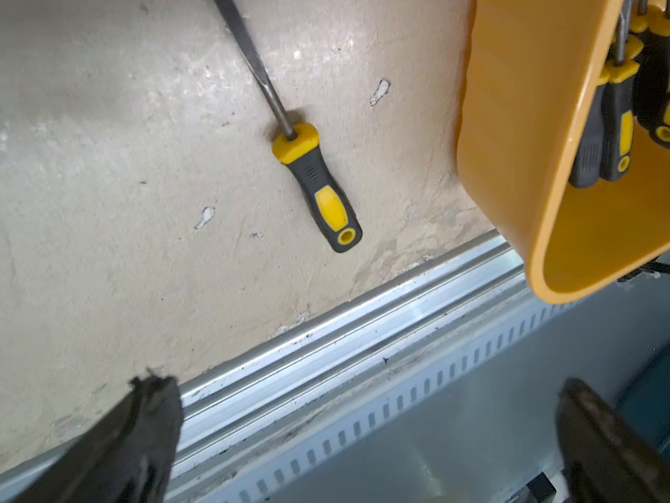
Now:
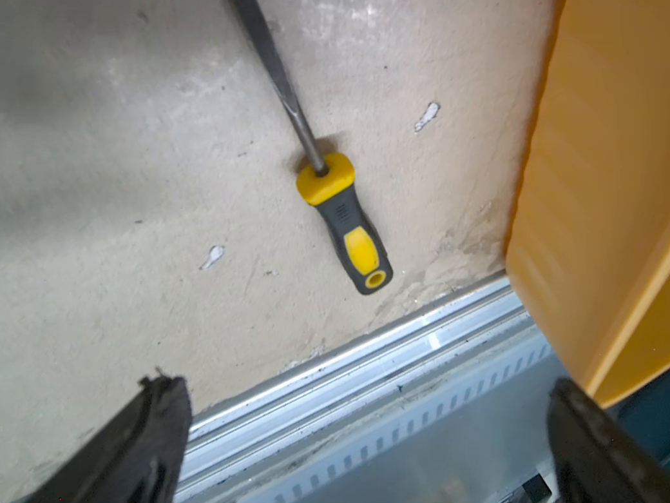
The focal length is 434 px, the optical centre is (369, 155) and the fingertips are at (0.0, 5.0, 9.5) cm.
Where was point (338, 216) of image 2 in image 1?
[308, 176]
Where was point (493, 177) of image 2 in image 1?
[445, 147]
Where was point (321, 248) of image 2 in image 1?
[299, 212]
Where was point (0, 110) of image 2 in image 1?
[37, 84]
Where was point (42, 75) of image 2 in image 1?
[69, 56]
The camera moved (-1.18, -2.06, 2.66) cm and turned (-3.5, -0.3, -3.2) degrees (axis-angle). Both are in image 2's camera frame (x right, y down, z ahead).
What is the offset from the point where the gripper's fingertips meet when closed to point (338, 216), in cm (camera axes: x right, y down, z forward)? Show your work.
In image 1: (308, 176)
Lens distortion: small
Without the rotation = (308, 176) rotated by (3.5, 0.3, 3.2) degrees = (310, 146)
Shift in y = 146 − 216 = -70 px
Pixels from centre = 146 − 155 = -9 px
Depth = (focal length × move down − pixels from centre × move ahead) / shift = (434 × (-2.06) − (-9) × 2.66) / (-70) = (-894.04 − (-23.94)) / (-70) = -870.1 / (-70) = 12.4 cm
Right of the camera = (x − centre x) × depth / focal length = (338 − 369) × 12.4 / 434 = -0.9 cm
Down from the camera = (y − centre y) × depth / focal length = (216 − 155) × 12.4 / 434 = 1.7 cm
Offset = (right, down, depth) − fingertips = (-0.9, 1.7, 12.4) − (0.0, 5.0, 9.5) = (-0.9, -3.3, 2.9) cm
Between the fingers? no
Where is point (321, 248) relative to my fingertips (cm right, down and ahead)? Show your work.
In image 1: (299, 212)
Lens distortion: small
Without the rotation = (299, 212) rotated by (3.5, 0.3, 3.2) degrees = (299, 181)
Shift in y = 181 − 248 = -67 px
Pixels from centre = 181 − 155 = 26 px
Depth = (focal length × move down − pixels from centre × move ahead) / shift = (434 × (-2.06) − 26 × 2.66) / (-67) = (-894.04 − 69.16) / (-67) = -963.2 / (-67) = 14.4 cm
Right of the camera ≈ -1.6 cm
Down from the camera ≈ 2.9 cm
Offset = (right, down, depth) − fingertips = (-1.6, 2.9, 14.4) − (0.0, 5.0, 9.5) = (-1.6, -2.1, 4.9) cm
Between the fingers? no
